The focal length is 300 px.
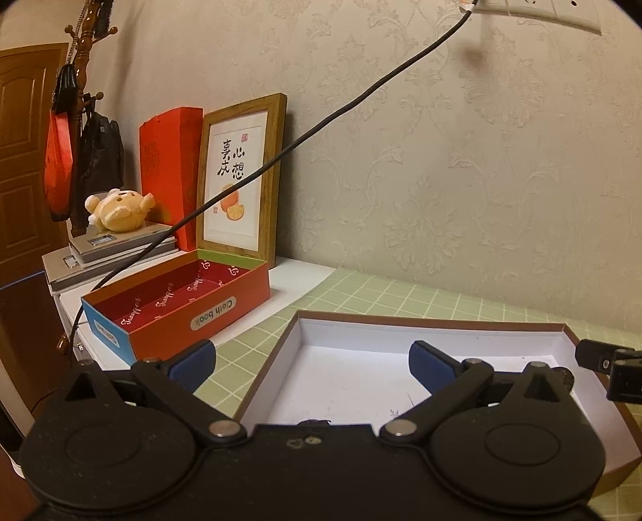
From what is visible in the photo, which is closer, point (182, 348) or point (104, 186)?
point (182, 348)

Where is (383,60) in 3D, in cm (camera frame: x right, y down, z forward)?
(11.7, -36.4, 41.1)

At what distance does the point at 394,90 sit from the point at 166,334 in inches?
19.41

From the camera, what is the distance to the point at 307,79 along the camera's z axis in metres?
0.499

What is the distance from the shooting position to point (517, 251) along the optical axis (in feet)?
1.307

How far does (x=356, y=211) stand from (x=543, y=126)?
36.8 cm

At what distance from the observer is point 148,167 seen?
0.711m

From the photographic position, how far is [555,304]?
0.377 meters

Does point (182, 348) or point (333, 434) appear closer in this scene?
point (333, 434)

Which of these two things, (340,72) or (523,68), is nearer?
(523,68)

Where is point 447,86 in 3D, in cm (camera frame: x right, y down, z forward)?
(20.9, -29.5, 37.5)

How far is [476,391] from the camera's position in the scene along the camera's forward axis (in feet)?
0.245

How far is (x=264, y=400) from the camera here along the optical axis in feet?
0.762

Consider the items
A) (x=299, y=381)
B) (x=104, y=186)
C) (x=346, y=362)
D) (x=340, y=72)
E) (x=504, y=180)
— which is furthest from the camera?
(x=104, y=186)

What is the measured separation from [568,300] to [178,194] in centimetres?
85.0

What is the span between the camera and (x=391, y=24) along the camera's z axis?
0.374 m

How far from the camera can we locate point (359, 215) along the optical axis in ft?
1.772

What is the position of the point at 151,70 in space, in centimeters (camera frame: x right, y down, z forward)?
(-59.2, -72.4, 76.9)

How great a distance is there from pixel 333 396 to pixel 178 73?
0.951 metres

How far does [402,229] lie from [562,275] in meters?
0.296

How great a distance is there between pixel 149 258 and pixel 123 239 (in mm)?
83

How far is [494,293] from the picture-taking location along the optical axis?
1.440ft

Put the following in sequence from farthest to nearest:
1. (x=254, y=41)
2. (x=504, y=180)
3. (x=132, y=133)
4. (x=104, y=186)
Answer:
1. (x=132, y=133)
2. (x=104, y=186)
3. (x=254, y=41)
4. (x=504, y=180)
